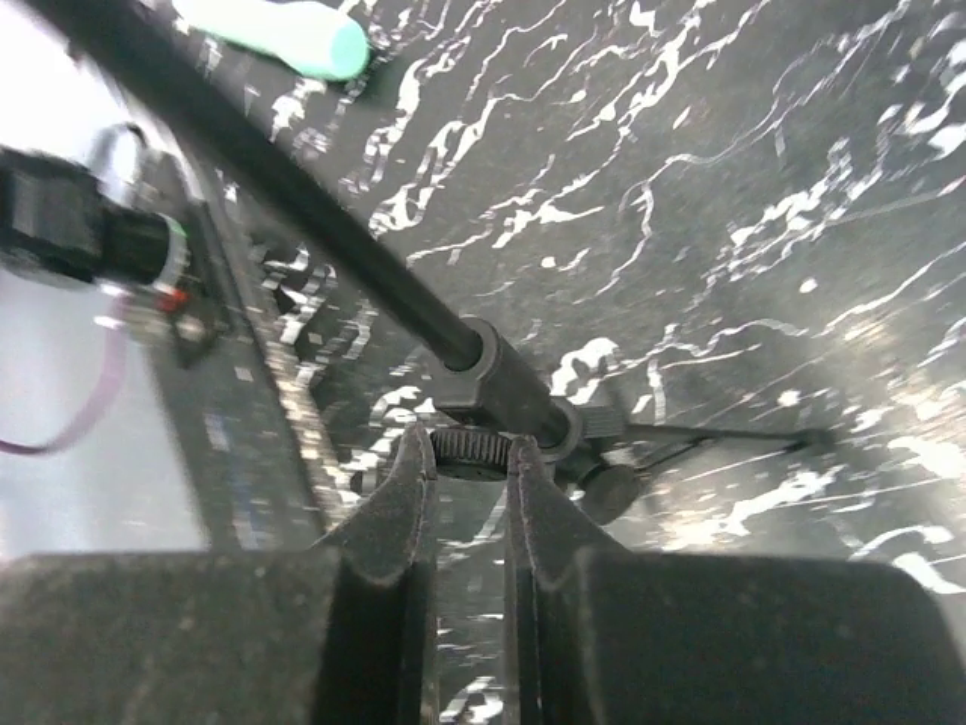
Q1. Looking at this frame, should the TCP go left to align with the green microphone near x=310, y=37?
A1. Yes

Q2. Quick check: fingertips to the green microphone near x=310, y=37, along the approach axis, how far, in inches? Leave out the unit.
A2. 12.8

